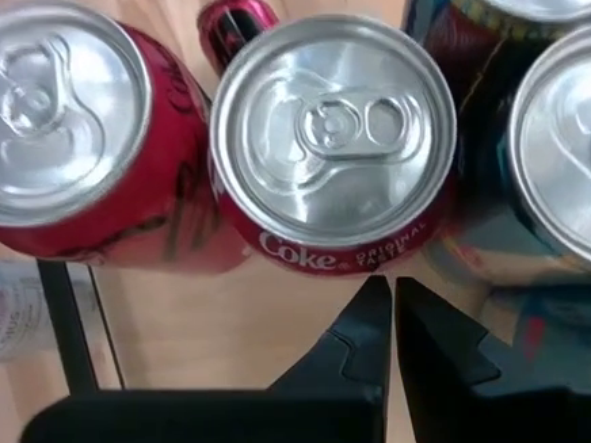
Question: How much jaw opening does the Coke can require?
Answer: 5.3cm

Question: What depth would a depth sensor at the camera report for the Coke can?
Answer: 9.4cm

